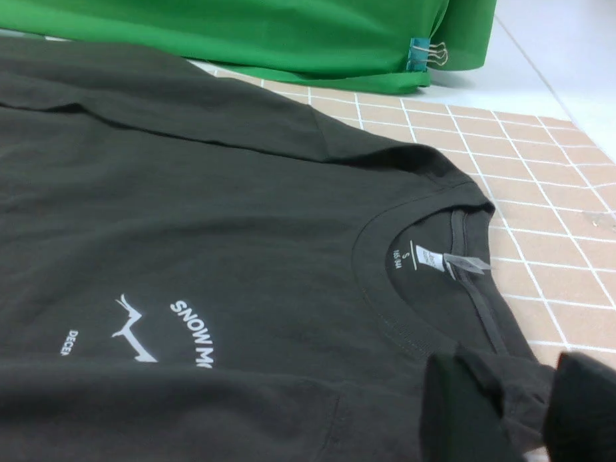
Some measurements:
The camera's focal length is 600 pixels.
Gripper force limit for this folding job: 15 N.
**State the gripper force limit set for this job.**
The gripper force limit is 15 N.

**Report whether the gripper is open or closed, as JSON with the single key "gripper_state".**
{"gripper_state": "open"}

**What's the front-to-back distance from the surface at (142, 118) to the clip at (426, 54), relative to the camera (inches)?**
5.3 inches

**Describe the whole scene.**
A dark shirt with white printing on it is spread out on a surface with a tan tile pattern and white grid lines. Green fabric hangs along the back, with a binder clip attached near its right end. Two dark, blurry gripper fingers reach in from the bottom right, near the shirt's collar.

